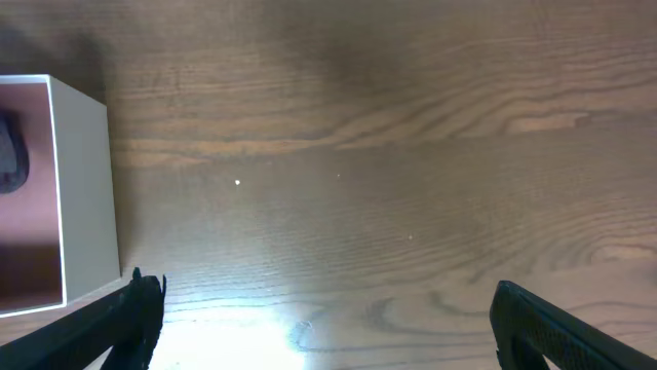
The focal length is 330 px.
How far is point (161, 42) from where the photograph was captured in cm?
37.2

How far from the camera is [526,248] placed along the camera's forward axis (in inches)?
16.44

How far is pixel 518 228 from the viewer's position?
1.370 feet

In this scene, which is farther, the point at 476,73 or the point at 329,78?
the point at 476,73

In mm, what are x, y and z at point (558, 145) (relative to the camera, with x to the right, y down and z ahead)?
(305, -50, 431)

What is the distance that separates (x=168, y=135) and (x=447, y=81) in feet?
1.106

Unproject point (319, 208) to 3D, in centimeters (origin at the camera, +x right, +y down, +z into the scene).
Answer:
(-0.7, 2.8, 38.6)

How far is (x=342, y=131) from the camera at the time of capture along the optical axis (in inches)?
15.51

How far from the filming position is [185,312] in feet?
1.185

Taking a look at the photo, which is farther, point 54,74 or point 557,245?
point 557,245

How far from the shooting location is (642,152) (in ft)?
1.465

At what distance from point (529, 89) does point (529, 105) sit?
2.0 centimetres

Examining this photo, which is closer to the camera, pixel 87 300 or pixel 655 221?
pixel 87 300

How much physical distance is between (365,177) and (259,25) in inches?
8.56

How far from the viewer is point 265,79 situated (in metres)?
0.385

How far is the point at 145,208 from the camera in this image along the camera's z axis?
0.361m

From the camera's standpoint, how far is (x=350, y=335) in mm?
383

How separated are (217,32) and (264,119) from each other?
0.114 m

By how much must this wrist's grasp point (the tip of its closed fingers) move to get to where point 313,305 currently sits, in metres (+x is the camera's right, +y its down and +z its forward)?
(-0.013, 0.104, 0.285)

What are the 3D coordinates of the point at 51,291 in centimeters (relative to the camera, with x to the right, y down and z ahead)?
(-27.9, 11.0, 33.6)

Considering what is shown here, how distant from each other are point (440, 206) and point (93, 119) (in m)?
0.390

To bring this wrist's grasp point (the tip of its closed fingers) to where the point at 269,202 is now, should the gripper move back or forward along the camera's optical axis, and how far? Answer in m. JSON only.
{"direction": "forward", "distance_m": 0.284}

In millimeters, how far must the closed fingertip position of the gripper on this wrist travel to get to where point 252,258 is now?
295

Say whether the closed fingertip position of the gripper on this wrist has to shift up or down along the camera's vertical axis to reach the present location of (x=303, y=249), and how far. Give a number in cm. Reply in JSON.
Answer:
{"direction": "down", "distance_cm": 4.0}

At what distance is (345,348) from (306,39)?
364 mm
